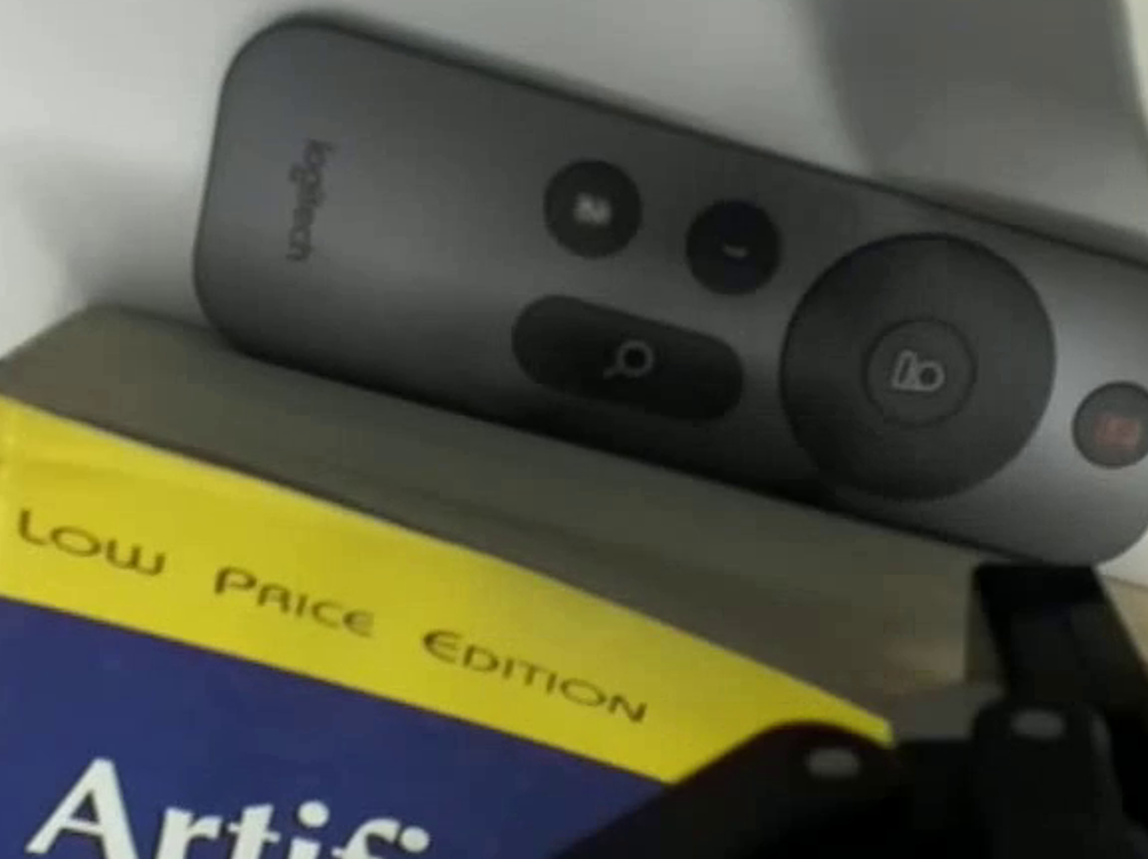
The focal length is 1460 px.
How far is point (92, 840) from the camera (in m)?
0.185
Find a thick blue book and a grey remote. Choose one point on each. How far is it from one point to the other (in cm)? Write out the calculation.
Thick blue book: at (291, 720), depth ≈ 18.1 cm
Grey remote: at (494, 249), depth ≈ 19.9 cm
Difference across the image ≈ 6.5 cm
Depth difference = 19.9 - 18.1 = 1.8 cm
Straight-line distance = sqrt(difference across the image^2 + depth difference^2) = sqrt(6.5^2 + 1.8^2) = 6.7 cm
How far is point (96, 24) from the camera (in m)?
0.191
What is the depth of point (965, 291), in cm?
20.5
